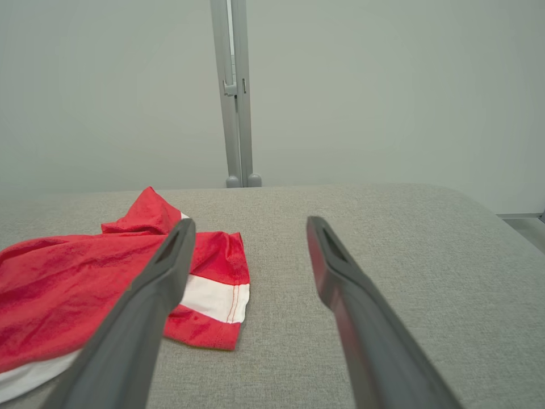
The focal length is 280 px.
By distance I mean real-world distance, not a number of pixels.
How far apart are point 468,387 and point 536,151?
839 mm

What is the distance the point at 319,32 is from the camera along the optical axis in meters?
0.62

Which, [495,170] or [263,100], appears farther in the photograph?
[495,170]

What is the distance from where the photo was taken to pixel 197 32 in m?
0.59

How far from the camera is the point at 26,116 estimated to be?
2.116 ft

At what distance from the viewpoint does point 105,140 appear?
698mm

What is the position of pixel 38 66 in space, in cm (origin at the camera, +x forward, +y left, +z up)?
(58.9, 55.6, 33.0)

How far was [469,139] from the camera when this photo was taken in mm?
765

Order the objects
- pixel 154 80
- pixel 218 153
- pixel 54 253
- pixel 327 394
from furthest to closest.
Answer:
1. pixel 218 153
2. pixel 154 80
3. pixel 54 253
4. pixel 327 394

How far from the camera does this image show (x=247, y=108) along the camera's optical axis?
69.3cm

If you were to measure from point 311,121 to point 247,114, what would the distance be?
16.3 cm

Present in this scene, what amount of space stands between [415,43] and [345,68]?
155 mm

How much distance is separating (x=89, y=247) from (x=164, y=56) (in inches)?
20.86

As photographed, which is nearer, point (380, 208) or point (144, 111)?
point (380, 208)

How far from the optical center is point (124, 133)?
0.69m

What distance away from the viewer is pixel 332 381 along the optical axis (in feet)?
0.72

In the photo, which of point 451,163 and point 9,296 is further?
point 451,163

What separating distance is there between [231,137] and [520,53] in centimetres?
68.7

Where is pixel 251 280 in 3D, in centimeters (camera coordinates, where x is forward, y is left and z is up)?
(29.7, 2.2, -8.0)

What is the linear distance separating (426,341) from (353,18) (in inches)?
24.66

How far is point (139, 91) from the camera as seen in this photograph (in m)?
0.64

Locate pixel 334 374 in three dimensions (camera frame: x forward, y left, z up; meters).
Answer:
(0.223, -0.048, -0.132)

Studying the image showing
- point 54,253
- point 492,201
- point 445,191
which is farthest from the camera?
point 492,201
